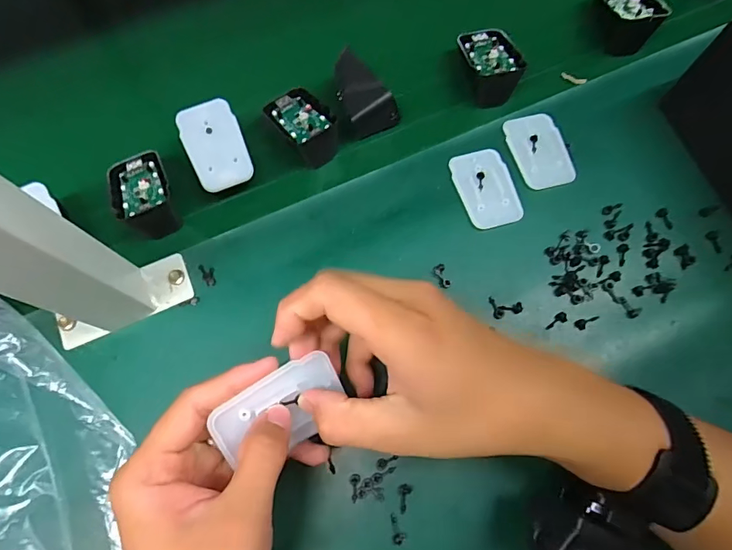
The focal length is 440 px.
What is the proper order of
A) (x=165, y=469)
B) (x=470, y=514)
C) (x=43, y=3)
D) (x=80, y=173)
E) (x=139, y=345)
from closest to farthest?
(x=165, y=469) → (x=470, y=514) → (x=139, y=345) → (x=80, y=173) → (x=43, y=3)

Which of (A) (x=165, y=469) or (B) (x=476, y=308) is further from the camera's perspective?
(B) (x=476, y=308)

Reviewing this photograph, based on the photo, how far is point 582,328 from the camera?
32.8 centimetres

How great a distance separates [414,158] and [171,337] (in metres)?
0.240

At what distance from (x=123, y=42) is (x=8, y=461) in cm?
35.6

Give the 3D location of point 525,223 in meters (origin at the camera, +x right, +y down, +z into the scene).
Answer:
(0.127, -0.041, 0.352)

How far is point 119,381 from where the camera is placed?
321 mm

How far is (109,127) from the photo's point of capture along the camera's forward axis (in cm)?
39.5

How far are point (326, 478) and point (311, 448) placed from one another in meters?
0.067

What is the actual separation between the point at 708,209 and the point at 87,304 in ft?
1.545

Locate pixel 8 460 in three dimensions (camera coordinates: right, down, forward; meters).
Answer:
(-0.242, 0.126, 0.300)

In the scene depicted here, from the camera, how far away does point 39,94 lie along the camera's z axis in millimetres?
364

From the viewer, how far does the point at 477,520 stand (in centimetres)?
28.5

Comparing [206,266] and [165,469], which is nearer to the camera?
[165,469]

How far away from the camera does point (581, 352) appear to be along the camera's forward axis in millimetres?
323

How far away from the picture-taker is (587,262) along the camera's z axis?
0.345 meters

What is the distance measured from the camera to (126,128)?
40.3 cm

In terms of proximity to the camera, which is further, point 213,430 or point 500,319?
point 500,319

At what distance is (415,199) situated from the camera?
35.7 cm

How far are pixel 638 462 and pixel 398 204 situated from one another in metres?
0.230

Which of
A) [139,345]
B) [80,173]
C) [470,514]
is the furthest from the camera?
[80,173]

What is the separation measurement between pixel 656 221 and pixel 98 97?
48.7 centimetres

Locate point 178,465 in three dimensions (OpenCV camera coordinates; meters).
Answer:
(-0.087, 0.088, 0.206)
